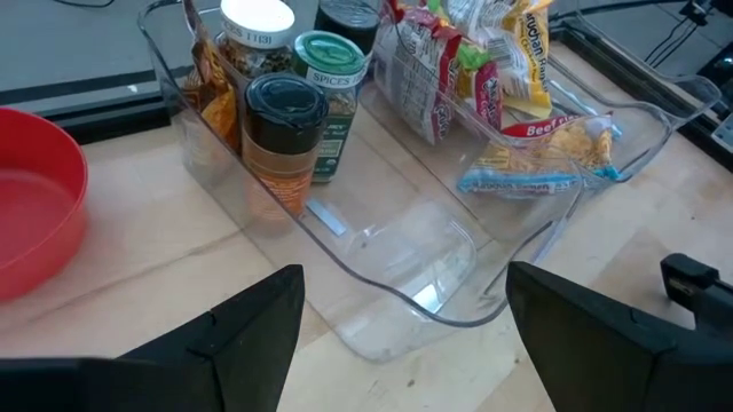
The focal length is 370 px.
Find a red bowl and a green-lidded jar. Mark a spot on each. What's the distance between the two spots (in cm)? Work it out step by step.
Red bowl: at (41, 156), depth ≈ 22.8 cm
Green-lidded jar: at (329, 62), depth ≈ 22.1 cm
Gap across the image ≈ 18.8 cm
Depth gap = 22.8 − 22.1 = 0.7 cm
Distance = √(gap across the image² + depth gap²) = √(18.8² + 0.7²) = 18.8 cm
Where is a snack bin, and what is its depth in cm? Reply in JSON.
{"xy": [403, 245], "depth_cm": 29.9}
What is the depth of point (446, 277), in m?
0.293
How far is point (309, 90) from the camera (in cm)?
20.2
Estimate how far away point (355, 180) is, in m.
0.325
